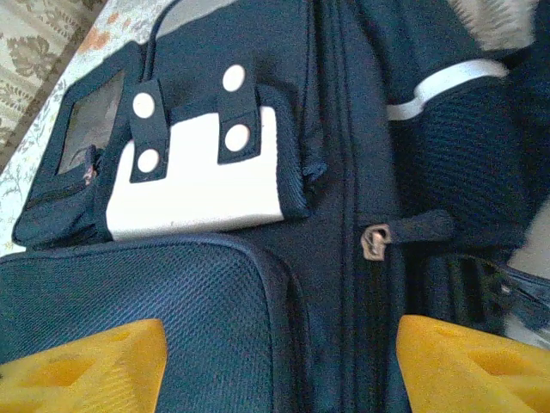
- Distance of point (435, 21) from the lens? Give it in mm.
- 166 millimetres
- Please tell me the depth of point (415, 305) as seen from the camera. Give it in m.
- 0.135 metres
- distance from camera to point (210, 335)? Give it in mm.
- 120 millimetres
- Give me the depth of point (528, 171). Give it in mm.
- 150 millimetres
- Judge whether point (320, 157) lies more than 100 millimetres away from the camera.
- yes
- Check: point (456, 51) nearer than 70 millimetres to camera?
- no
